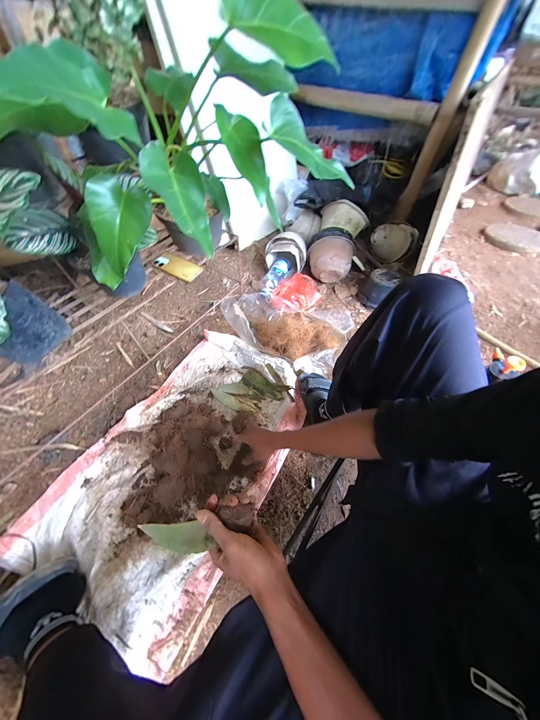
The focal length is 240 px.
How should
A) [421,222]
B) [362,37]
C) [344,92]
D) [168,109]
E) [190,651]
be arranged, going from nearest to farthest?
[190,651] < [168,109] < [362,37] < [344,92] < [421,222]

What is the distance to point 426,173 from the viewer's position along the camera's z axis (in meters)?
1.131

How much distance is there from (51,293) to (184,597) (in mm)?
1358

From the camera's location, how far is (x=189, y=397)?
2.695 feet

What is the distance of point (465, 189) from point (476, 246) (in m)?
1.038

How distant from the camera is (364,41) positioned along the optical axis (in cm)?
86.6

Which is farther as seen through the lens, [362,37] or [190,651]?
[362,37]

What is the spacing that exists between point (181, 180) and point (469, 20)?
3.411ft

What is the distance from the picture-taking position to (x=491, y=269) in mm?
1187

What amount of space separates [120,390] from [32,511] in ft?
1.232

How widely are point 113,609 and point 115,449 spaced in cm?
36.0

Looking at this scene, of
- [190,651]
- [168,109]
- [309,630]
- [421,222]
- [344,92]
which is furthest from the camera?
[421,222]

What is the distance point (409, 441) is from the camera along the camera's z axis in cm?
31.9

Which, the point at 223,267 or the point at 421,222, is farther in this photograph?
the point at 421,222

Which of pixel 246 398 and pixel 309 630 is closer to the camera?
pixel 309 630

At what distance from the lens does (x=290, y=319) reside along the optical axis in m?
0.823

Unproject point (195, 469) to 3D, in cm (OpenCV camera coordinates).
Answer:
(-19.7, 28.9, 62.7)

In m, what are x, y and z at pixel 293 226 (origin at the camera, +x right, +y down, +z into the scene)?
(0.128, -0.725, 1.279)

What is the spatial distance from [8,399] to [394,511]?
3.832 ft

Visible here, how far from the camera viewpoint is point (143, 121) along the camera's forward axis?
2.066 ft

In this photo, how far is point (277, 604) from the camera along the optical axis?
0.900ft

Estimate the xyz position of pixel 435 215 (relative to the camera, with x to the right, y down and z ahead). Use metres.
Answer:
(0.503, -0.439, 0.719)

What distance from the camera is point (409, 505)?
342 millimetres
